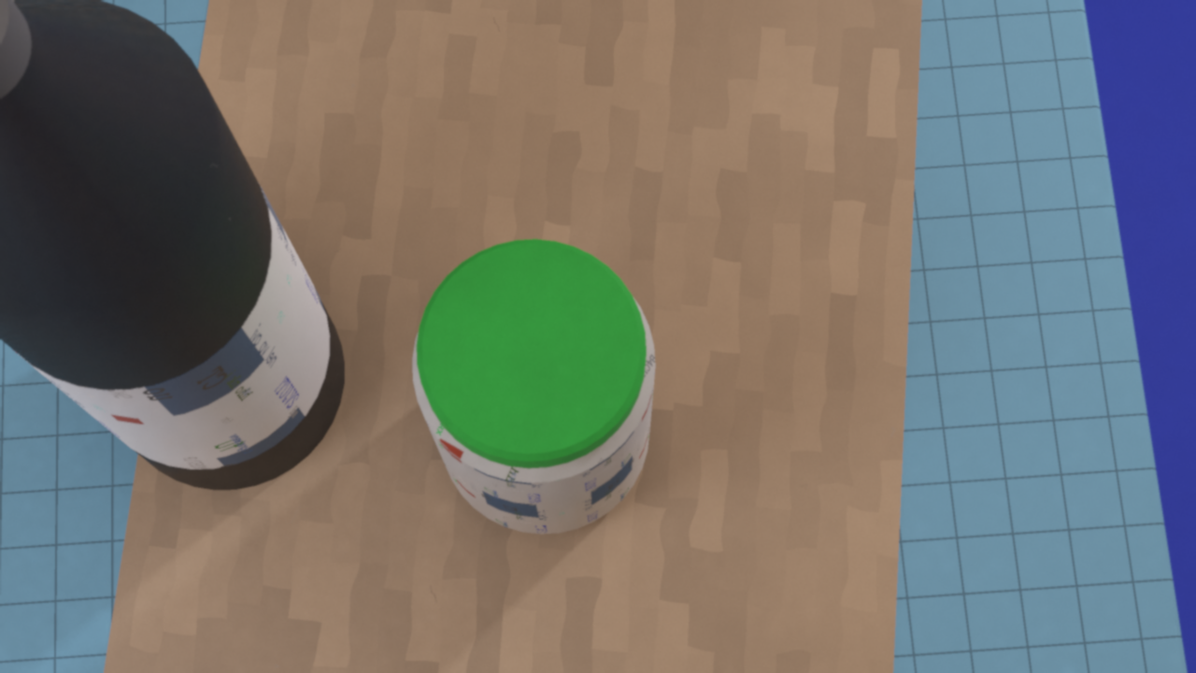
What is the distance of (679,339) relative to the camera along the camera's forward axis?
698 mm

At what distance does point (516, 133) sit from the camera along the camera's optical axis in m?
0.72

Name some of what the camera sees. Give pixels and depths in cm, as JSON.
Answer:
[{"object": "jar", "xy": [536, 384], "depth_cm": 56.6}]

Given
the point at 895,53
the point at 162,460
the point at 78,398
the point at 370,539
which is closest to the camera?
the point at 78,398

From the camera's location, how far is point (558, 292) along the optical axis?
0.57m

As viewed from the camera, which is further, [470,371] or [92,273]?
[470,371]

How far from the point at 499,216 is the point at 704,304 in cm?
8.7

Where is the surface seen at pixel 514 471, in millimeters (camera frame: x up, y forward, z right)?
(-42, 577, -26)

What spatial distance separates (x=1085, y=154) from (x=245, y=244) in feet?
1.17

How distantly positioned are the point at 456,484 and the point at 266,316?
0.13m

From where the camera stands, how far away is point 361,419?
691mm

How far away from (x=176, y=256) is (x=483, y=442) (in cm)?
13.0

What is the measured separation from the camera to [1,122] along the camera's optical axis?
415 millimetres

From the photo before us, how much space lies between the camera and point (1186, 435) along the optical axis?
1547 millimetres

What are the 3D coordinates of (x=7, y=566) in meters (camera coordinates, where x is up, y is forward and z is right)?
(-0.085, 0.677, -0.218)

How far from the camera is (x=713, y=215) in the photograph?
71.2cm

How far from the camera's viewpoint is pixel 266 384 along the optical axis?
0.59 metres

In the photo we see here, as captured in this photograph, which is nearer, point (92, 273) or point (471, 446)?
point (92, 273)
